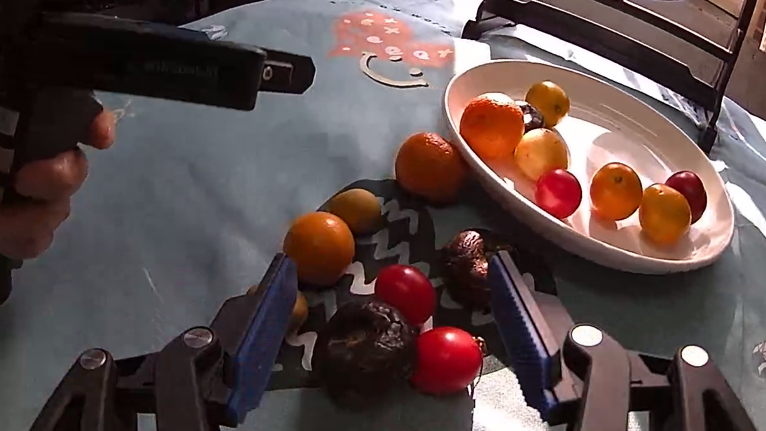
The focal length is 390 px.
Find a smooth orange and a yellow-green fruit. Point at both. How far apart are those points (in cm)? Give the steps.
Smooth orange: at (616, 189), depth ≈ 21.8 cm
Yellow-green fruit: at (354, 206), depth ≈ 21.3 cm
Difference across the image ≈ 16.2 cm
Depth difference = 21.8 - 21.3 = 0.5 cm
Straight-line distance = sqrt(difference across the image^2 + depth difference^2) = sqrt(16.2^2 + 0.5^2) = 16.2 cm
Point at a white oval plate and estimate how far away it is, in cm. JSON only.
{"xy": [609, 126], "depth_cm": 34.2}
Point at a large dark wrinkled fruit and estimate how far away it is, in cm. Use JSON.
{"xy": [365, 350], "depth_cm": 13.3}
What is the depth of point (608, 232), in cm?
22.5
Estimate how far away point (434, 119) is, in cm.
32.4
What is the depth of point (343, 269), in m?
0.183
